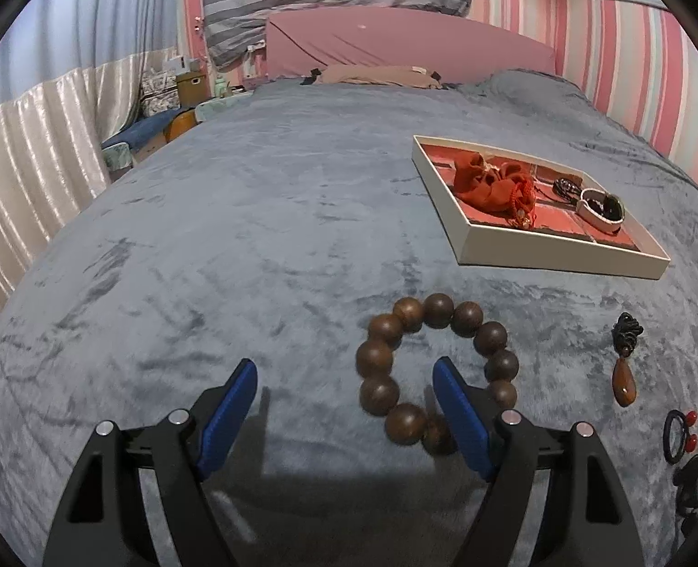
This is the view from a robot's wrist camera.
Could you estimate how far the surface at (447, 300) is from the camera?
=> about 16.2 centimeters
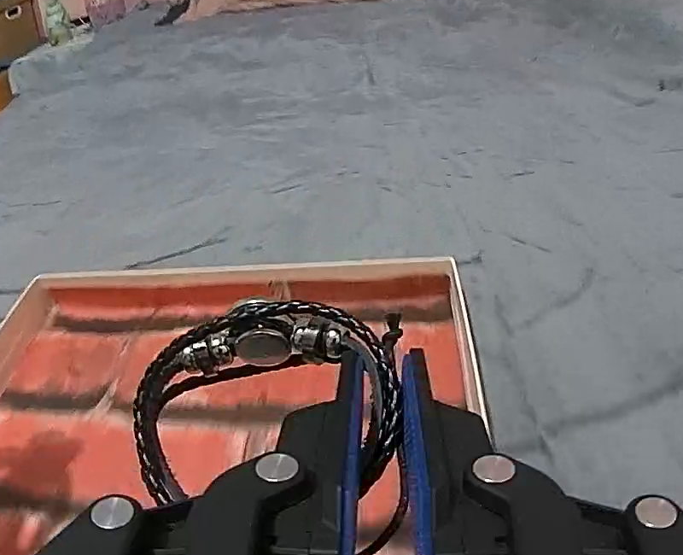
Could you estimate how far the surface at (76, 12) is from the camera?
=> about 178.0 centimeters
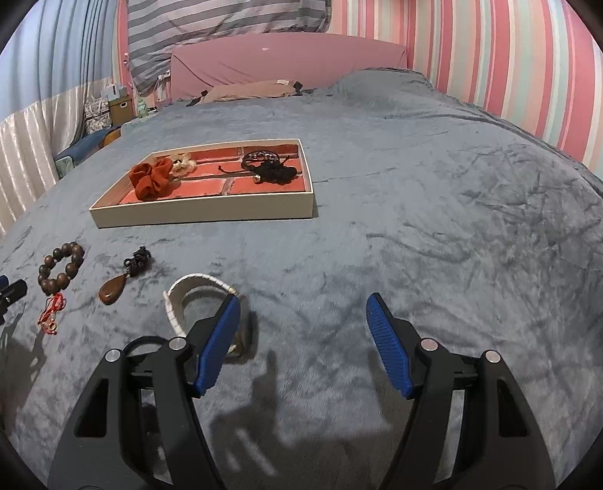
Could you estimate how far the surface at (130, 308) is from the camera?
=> about 17.3 centimeters
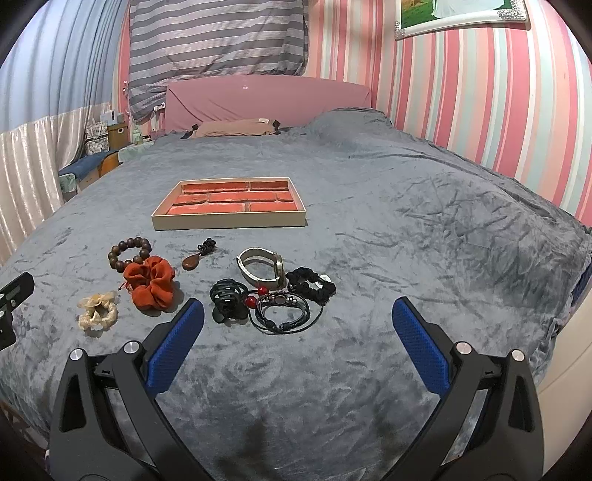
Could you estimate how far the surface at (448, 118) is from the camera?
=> about 105.0 centimeters
